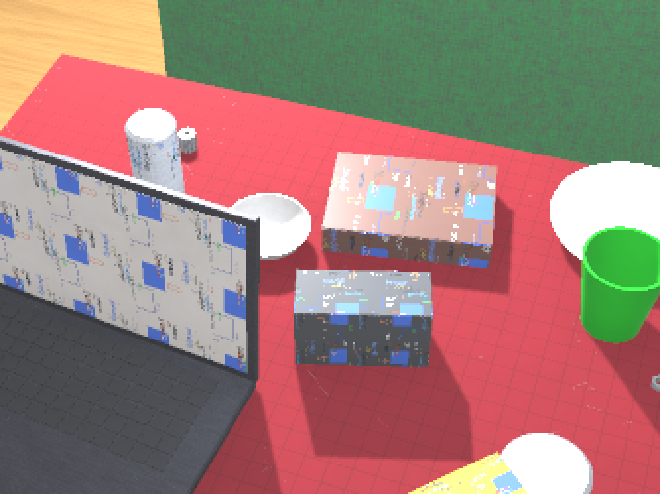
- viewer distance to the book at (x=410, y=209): 124cm
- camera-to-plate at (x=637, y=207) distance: 129cm
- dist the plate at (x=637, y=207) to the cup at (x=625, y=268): 14cm
